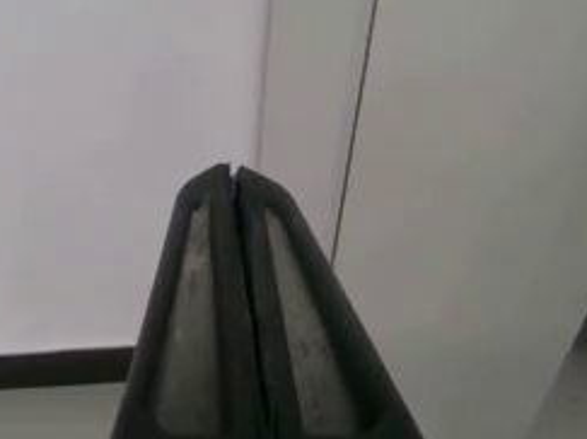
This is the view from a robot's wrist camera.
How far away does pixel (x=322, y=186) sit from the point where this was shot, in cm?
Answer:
Approximately 51.2 centimeters
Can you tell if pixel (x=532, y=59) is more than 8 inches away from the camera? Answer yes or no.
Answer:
Yes
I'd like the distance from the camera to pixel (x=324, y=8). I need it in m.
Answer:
Approximately 0.485 meters
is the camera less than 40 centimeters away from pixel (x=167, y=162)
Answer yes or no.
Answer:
No
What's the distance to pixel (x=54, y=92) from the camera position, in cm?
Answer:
Approximately 66.1 centimeters
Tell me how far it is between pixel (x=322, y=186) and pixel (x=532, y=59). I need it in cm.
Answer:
Approximately 14.1 centimeters
